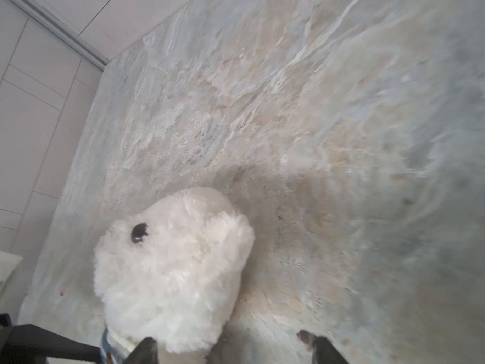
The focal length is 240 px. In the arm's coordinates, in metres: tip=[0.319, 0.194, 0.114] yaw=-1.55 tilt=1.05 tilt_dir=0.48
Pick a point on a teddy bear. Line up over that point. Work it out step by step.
Teddy bear: at (172, 254)
Going straight down, the gripper lands at: (312, 341)
Error right in the image ≈ -0.053 m
Error up in the image ≈ 0.049 m
Image right, in the arm's axes = (cos(yaw), sin(yaw)) = (cos(-1.55), sin(-1.55)) = (0.021, -1.000)
Image up, in the arm's axes = (-sin(yaw), cos(yaw)) = (1.000, 0.021)
Move = error right × image right + error up × image up = -0.053 × (0.021, -1.000) + 0.049 × (1.000, 0.021) = (0.048, 0.054) m
Target = tip + move = (0.319, 0.194) + (0.048, 0.054) = (0.367, 0.248) m
Distance to move = √(0.048² + 0.054²) = 0.072 m
Already lined up (within 0.02 m)? 0.072 ≥ 0.02, so no
